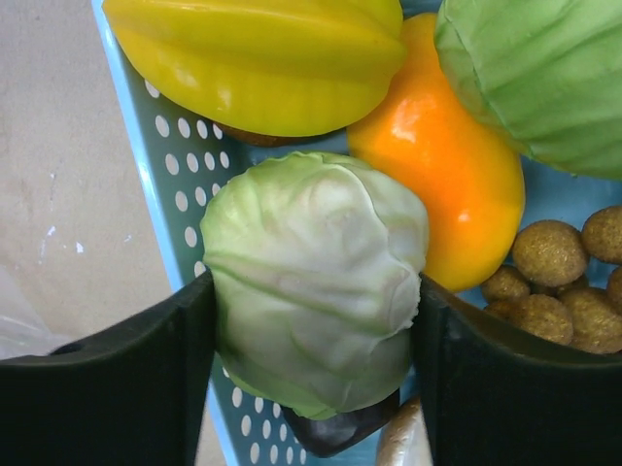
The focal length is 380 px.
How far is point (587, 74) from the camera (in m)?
0.08
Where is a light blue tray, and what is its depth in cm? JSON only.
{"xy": [165, 184], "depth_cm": 14.2}
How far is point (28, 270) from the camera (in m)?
0.26
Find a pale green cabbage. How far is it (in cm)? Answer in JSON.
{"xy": [311, 262], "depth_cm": 10.8}
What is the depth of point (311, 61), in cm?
11.6
